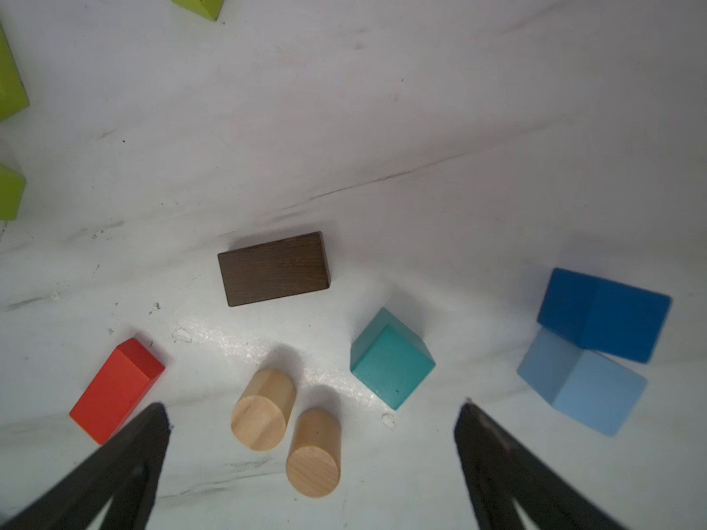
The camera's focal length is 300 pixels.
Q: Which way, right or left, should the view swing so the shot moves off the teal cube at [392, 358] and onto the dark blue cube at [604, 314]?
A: right
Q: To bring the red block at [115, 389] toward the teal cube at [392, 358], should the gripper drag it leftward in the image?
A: no
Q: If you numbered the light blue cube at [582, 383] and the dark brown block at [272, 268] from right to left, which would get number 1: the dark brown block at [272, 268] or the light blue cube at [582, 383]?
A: the light blue cube
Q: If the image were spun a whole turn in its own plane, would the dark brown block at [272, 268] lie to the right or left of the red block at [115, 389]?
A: right
